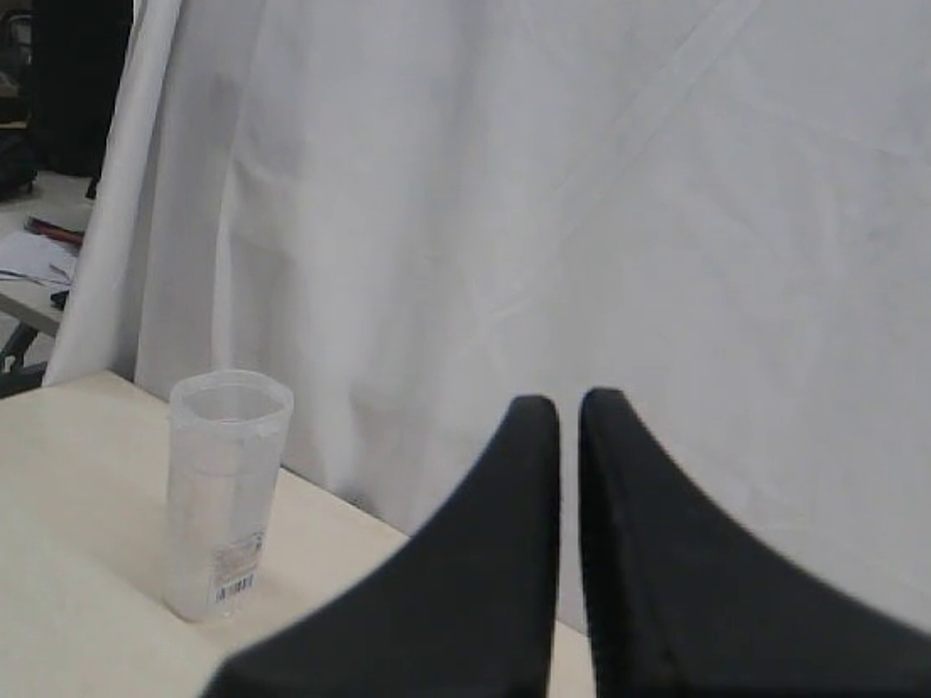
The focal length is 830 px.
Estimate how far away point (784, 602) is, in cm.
6.6
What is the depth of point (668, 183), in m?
0.66
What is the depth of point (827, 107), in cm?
60.4
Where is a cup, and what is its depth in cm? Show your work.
Location: (227, 414)
Endpoints: (225, 613), (232, 370)
Span in pixels = sqrt((232 - 225)**2 + (613 - 370)**2) = 243 px
True span ~ 18.1 cm
Depth = focal length * true span / span in pixels = 830 * 18.1 / 243 = 61.8 cm
